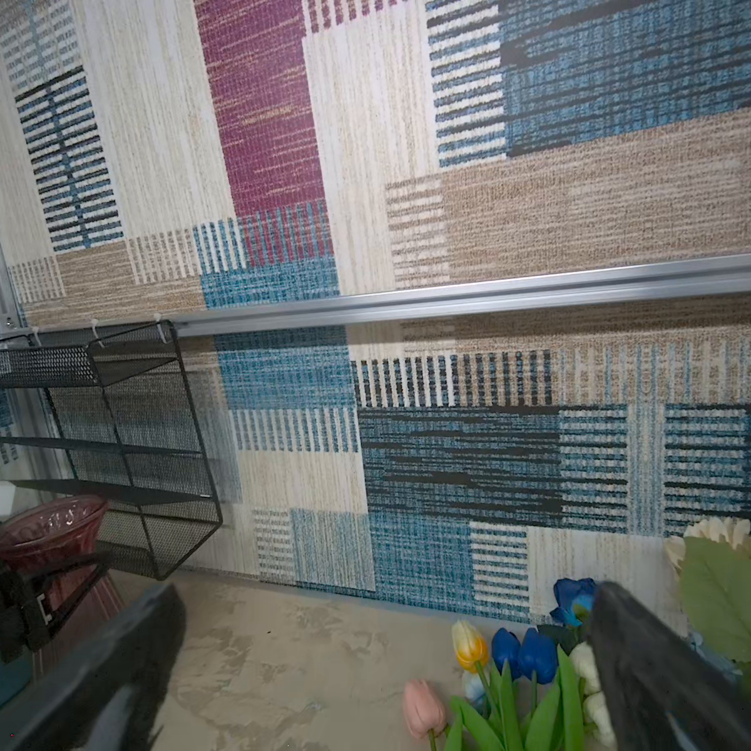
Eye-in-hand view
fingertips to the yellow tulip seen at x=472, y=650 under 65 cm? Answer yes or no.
yes
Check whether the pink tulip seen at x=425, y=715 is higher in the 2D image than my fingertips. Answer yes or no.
no
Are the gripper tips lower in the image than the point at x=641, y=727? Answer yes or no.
no
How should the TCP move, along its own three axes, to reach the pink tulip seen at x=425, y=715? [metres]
0.041 m right / 0.354 m down / 0.152 m forward
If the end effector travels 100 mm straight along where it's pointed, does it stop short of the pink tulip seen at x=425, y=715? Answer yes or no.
yes
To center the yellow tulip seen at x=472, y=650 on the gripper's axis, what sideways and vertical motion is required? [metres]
0.089 m right / 0.328 m down
